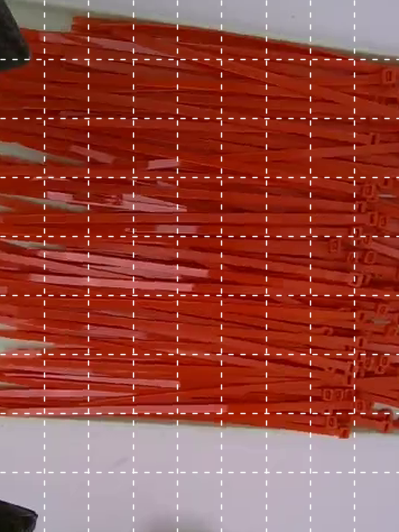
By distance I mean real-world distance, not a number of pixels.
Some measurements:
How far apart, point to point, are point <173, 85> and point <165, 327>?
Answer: 6.0 inches
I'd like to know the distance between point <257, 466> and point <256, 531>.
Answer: 2.5 inches
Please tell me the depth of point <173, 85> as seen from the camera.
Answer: 10.5 inches
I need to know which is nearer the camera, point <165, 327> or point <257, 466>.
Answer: Point <165, 327>
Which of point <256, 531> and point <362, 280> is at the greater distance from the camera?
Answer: Point <256, 531>
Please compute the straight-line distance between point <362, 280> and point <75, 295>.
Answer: 7.6 inches
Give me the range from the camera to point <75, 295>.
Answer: 11.3 inches
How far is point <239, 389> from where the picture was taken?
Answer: 12.4 inches
